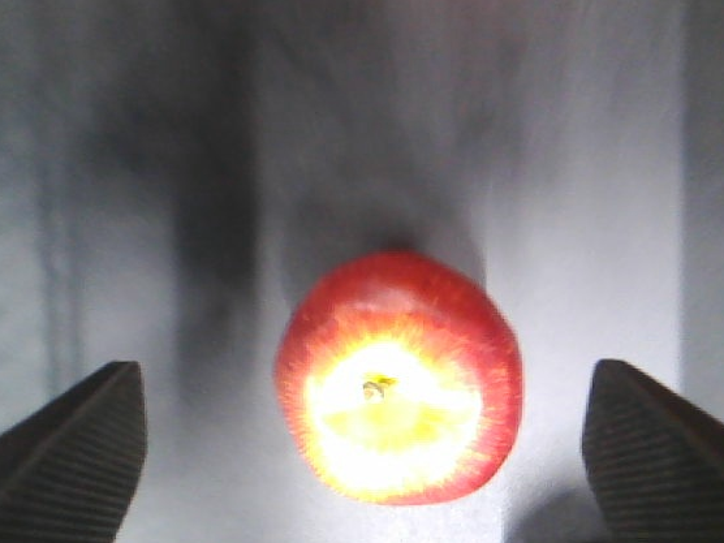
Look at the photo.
Question: What's the depth to point x=580, y=50, in mm?
Answer: 234 millimeters

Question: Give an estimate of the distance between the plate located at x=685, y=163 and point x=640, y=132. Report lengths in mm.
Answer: Not in this picture

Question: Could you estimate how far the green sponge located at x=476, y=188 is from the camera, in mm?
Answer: No green sponge visible

Question: Checking: how far is point x=468, y=530 from point x=503, y=272, in mm?
Answer: 102 millimeters

